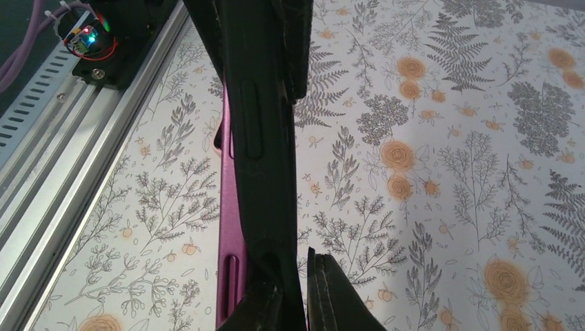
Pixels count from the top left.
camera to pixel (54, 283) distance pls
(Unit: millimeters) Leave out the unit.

284

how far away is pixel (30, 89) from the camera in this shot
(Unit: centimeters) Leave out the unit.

36.7

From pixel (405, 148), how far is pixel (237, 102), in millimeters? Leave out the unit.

334

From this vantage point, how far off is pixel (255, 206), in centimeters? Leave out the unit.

6.7

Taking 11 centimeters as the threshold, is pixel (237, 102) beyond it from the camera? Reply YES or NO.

NO.

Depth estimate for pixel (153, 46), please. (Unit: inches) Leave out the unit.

16.0

